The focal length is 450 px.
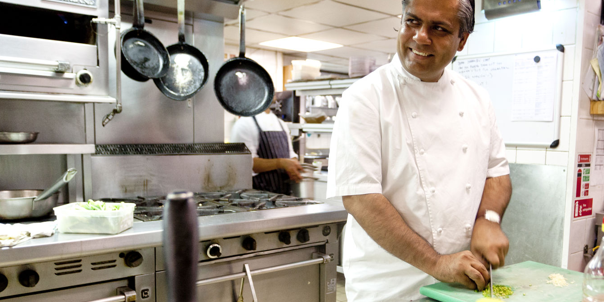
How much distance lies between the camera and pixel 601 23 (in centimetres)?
240

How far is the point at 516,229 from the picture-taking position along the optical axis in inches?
103

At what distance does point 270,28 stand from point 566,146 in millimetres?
4679

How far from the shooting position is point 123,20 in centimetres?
270

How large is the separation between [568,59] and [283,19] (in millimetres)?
3971

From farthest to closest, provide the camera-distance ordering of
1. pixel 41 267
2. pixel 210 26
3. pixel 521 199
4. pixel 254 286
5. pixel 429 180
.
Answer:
pixel 210 26
pixel 521 199
pixel 254 286
pixel 41 267
pixel 429 180

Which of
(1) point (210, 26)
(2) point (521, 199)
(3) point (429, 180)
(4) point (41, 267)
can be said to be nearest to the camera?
(3) point (429, 180)

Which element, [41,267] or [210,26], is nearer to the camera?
[41,267]

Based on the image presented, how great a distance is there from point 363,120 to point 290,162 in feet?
7.51

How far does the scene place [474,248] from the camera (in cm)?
126

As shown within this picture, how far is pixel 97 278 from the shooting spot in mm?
1740

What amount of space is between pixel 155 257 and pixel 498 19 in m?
2.28

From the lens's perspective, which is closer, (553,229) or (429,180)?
(429,180)

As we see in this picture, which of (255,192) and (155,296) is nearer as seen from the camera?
(155,296)

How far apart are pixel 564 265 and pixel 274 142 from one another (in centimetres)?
220

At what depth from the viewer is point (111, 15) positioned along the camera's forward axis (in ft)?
8.59

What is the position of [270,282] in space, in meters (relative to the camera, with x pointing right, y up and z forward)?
(-0.15, -0.64, 2.17)

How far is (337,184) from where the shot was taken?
1269 mm

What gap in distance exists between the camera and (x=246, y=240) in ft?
6.68

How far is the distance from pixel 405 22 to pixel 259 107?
1.78 meters

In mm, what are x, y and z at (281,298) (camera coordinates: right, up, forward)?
(-103, -728, 2211)

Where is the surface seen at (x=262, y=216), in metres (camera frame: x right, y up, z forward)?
(-0.19, -0.31, 2.09)

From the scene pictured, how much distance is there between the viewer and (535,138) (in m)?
2.50
